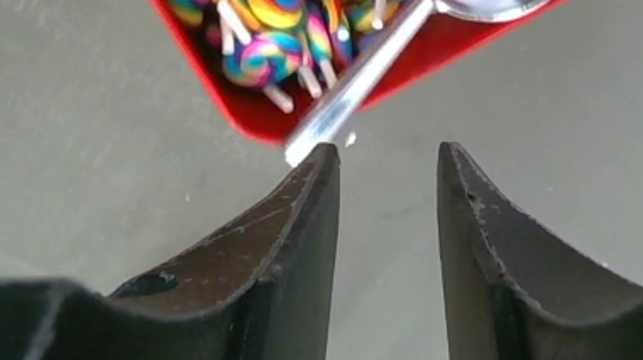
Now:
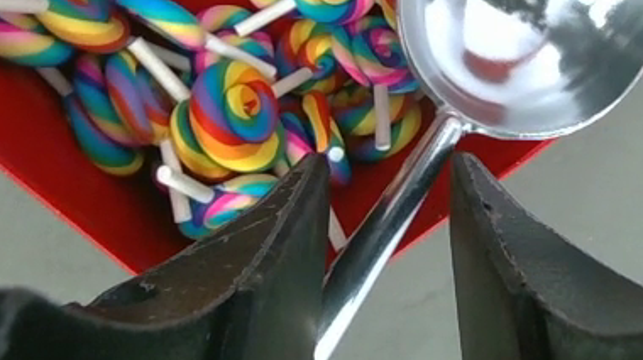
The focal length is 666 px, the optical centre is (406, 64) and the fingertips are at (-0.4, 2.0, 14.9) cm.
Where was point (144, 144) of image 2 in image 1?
out of view
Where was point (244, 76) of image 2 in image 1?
out of view
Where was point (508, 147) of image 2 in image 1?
[467, 30]
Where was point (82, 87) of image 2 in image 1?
out of view
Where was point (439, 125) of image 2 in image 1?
[418, 2]
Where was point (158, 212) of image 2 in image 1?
[209, 60]
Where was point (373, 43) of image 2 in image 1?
out of view
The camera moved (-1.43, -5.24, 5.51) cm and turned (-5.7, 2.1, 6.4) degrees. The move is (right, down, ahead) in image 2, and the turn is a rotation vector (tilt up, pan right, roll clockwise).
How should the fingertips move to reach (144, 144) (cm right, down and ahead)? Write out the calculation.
Same point in image 1: out of view, so can't triangulate
Estimated depth ≈ 15.1 cm
Right of the camera = (x - centre x) × depth / focal length = (144 - 406) × 15.1 / 666 = -5.9 cm
Down from the camera = (y - centre y) × depth / focal length = (144 - 64) × 15.1 / 666 = 1.8 cm
Offset = (right, down, depth) - fingertips = (-5.9, 1.8, 15.1) - (-0.4, 2.0, 14.9) = (-5.5, -0.2, 0.2) cm
Between the fingers? no
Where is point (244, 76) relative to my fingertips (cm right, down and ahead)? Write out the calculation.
Same point in image 1: out of view, so can't triangulate
Estimated depth ≈ 15.8 cm
Right of the camera = (x - centre x) × depth / focal length = (244 - 406) × 15.8 / 666 = -3.8 cm
Down from the camera = (y - centre y) × depth / focal length = (76 - 64) × 15.8 / 666 = 0.3 cm
Offset = (right, down, depth) - fingertips = (-3.8, 0.3, 15.8) - (-0.4, 2.0, 14.9) = (-3.4, -1.7, 0.9) cm
Between the fingers? no
